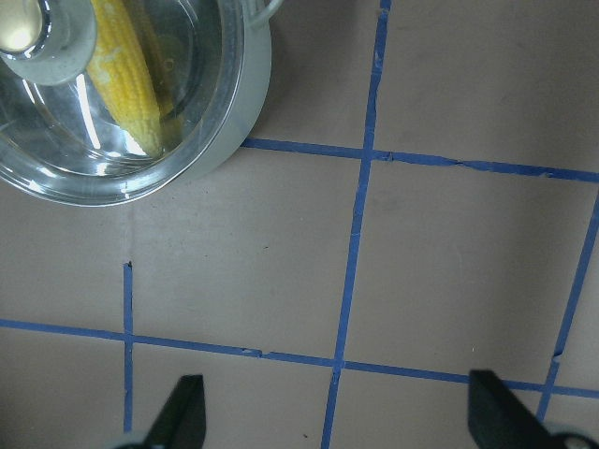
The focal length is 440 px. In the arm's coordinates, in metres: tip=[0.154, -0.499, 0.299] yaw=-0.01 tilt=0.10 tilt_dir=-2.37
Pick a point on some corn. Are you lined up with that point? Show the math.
Corn: at (117, 69)
Where the gripper would land: (333, 227)
Gap right in the image ≈ -0.170 m
Gap up in the image ≈ 0.148 m
Image right, in the arm's axes = (cos(yaw), sin(yaw)) = (cos(-0.01), sin(-0.01)) = (1.000, -0.010)
Image up, in the arm's axes = (-sin(yaw), cos(yaw)) = (0.010, 1.000)
Move = gap right × image right + gap up × image up = -0.170 × (1.000, -0.010) + 0.148 × (0.010, 1.000) = (-0.169, 0.150) m
Goal = tip + move = (0.154, -0.499) + (-0.169, 0.150) = (-0.015, -0.349) m
Distance to move = √((-0.169)² + 0.150²) = 0.226 m
Lined up (within 0.02 m)? 0.226 ≥ 0.02, so no
